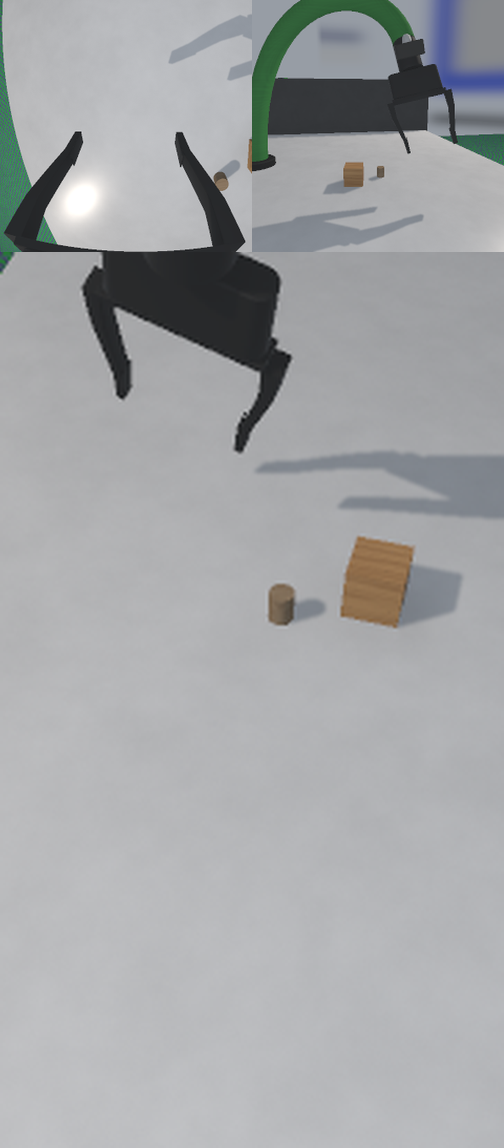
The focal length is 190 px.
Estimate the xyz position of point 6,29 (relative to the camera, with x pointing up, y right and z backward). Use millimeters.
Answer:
(201, -257, -323)

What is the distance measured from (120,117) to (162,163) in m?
0.088

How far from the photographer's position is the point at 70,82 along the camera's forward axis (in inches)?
11.48

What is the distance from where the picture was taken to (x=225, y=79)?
0.223 m

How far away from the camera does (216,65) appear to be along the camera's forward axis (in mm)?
223

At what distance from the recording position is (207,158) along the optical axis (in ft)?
0.812

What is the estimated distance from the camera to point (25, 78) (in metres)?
0.320

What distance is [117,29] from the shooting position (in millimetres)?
255

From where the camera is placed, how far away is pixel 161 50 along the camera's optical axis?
0.242m

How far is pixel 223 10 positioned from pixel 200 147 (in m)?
0.192

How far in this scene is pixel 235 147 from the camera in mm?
233

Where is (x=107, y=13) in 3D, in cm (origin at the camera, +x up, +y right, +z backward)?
(16.6, -3.1, -25.5)

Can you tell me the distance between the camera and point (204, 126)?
242 millimetres

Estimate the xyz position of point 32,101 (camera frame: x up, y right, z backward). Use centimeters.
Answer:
(4.4, -16.9, -32.2)
